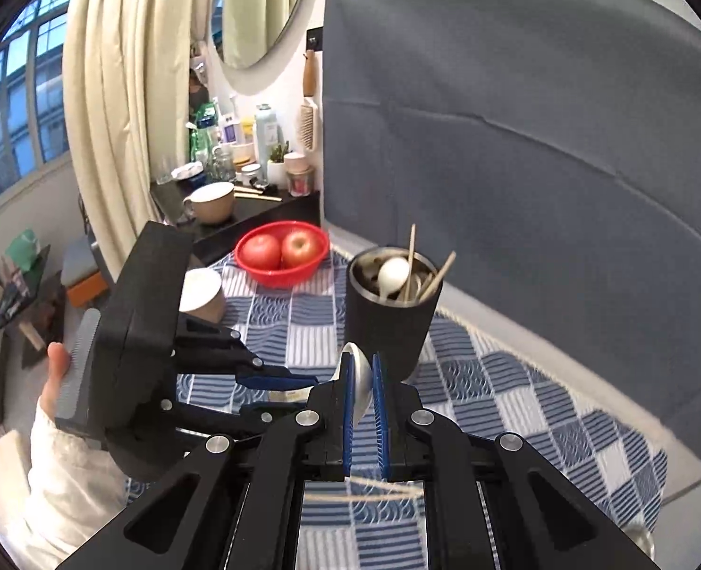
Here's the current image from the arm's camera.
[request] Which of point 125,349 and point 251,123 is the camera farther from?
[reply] Point 251,123 is farther.
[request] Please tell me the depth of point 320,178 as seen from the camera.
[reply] Somewhere near 68.6 cm.
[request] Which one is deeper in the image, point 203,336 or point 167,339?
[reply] Point 203,336, I'd say.
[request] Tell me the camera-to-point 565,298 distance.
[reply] Approximately 37.0 cm.
